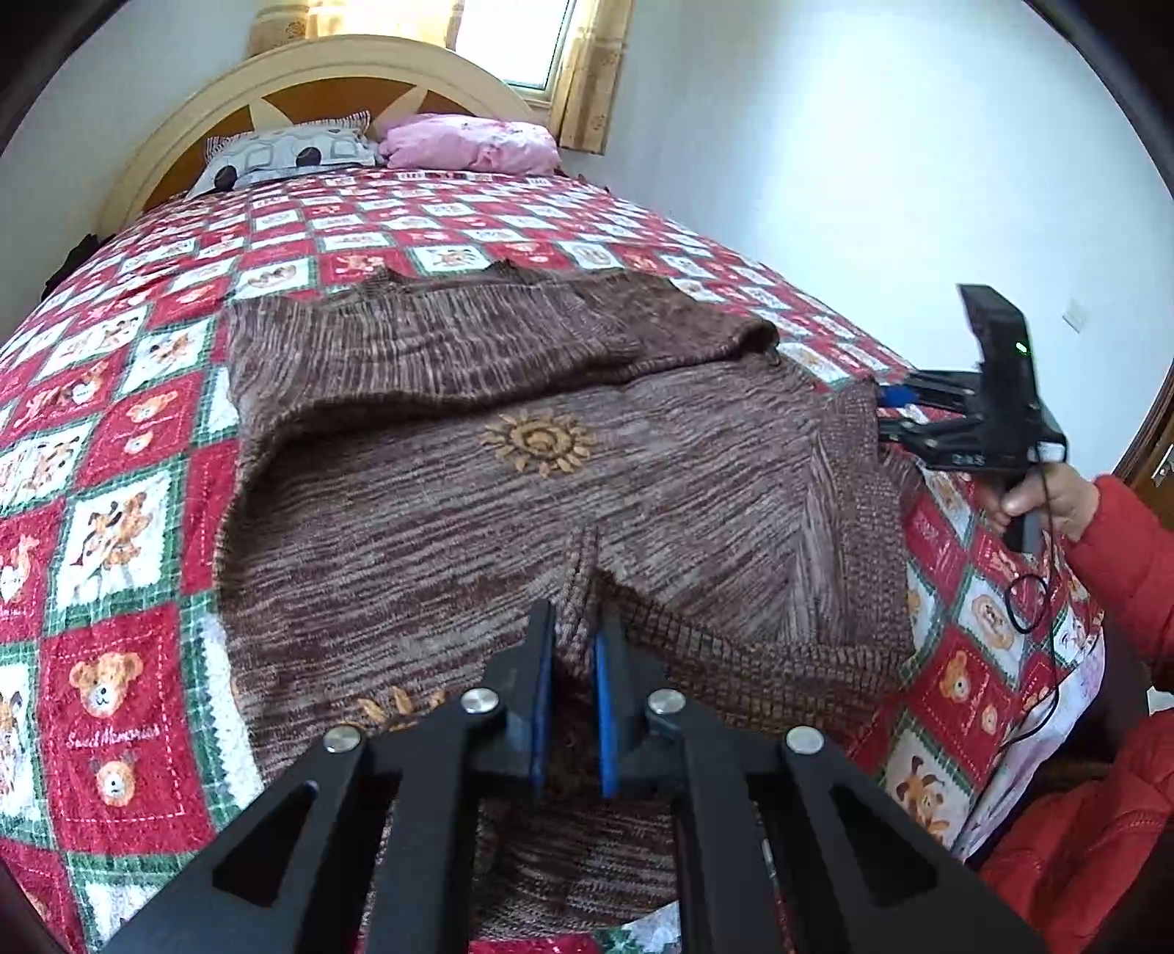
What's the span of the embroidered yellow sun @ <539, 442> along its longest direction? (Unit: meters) 0.055
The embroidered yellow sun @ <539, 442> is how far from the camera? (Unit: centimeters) 22.4
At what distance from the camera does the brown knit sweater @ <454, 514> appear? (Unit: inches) 7.1
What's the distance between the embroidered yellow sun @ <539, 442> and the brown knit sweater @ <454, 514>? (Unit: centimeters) 6.4
